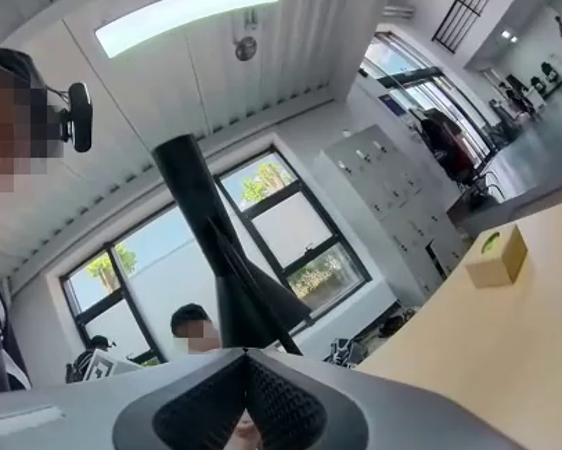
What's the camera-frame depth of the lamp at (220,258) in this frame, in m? 0.20 m
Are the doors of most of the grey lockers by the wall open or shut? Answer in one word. Shut
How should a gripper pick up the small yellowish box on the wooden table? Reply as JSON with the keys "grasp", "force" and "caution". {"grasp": "close on two opposite sides of the box", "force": "gentle", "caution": "avoid squashing the sides or covering the opening on top"}
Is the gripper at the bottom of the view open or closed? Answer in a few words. It looks closed, or nearly so
